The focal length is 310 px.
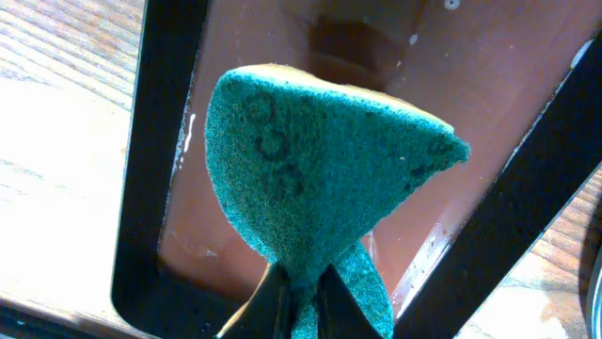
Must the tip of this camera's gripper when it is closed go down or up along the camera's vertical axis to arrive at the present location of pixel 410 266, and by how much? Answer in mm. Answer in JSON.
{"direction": "down", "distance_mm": 28}

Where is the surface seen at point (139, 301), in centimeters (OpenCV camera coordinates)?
(-10.2, 8.2, 18.9)

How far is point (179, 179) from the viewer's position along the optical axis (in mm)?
184

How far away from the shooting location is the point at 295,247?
0.08 m

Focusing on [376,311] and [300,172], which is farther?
[376,311]

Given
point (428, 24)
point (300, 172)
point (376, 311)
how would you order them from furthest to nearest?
1. point (428, 24)
2. point (376, 311)
3. point (300, 172)

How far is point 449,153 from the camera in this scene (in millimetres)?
78

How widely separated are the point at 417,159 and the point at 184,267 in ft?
0.61

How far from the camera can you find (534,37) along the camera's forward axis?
0.14 meters

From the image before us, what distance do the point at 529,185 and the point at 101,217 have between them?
10.06 inches

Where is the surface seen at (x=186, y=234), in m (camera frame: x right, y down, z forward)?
(-0.076, 0.041, 0.199)

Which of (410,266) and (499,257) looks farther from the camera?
(410,266)

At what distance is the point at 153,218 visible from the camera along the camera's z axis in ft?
0.61

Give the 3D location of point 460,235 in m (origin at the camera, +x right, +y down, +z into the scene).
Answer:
(0.094, 0.039, 0.182)

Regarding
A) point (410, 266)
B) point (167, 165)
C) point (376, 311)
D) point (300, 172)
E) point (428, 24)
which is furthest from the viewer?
point (410, 266)

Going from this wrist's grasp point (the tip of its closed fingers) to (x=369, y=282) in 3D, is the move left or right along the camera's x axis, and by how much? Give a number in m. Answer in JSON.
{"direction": "right", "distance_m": 0.023}

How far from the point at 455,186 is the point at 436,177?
1.3 centimetres

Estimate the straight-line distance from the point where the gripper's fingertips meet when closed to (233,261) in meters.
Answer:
0.12

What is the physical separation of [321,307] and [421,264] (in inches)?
5.55

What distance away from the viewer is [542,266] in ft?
0.63

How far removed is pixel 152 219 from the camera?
184mm

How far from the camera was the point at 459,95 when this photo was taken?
152 millimetres

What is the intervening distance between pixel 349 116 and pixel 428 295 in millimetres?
167

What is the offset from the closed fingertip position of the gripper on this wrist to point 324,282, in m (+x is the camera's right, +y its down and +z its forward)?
(0.006, -0.005, -0.018)

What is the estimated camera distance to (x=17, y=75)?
0.17 meters

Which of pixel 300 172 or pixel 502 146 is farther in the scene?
pixel 502 146

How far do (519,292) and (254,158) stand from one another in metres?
0.21
